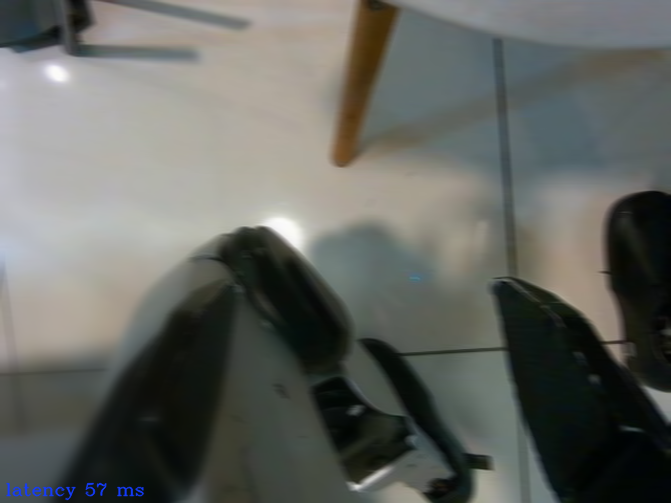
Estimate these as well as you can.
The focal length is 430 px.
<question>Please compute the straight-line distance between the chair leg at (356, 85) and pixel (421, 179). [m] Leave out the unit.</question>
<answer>0.192</answer>
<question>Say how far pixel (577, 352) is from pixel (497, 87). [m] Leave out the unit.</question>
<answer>0.484</answer>
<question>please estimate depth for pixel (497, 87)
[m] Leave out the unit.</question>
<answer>0.492</answer>
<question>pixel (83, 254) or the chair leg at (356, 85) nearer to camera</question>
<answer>chair leg at (356, 85)</answer>
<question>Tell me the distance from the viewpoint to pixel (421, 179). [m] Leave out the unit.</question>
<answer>0.499</answer>
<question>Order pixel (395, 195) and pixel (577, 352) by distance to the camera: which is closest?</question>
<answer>pixel (577, 352)</answer>
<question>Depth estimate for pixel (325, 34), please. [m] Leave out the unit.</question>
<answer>0.498</answer>
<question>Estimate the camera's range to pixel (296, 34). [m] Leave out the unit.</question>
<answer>0.504</answer>
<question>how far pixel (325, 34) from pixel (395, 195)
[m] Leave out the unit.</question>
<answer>0.206</answer>
